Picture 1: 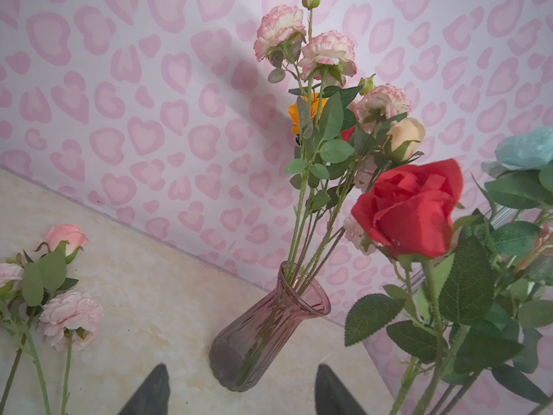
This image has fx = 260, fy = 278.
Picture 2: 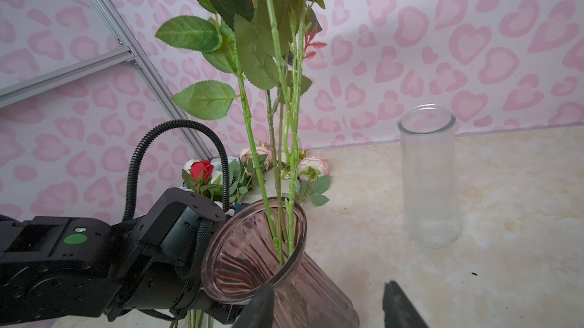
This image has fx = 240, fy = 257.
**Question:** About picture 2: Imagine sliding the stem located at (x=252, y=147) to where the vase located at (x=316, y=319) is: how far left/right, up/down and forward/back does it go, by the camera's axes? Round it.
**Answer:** 6 cm right, then 16 cm down, then 0 cm back.

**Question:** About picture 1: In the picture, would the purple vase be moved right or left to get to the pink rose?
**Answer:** Left.

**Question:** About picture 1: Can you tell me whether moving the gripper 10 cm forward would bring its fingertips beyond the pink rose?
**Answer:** No.

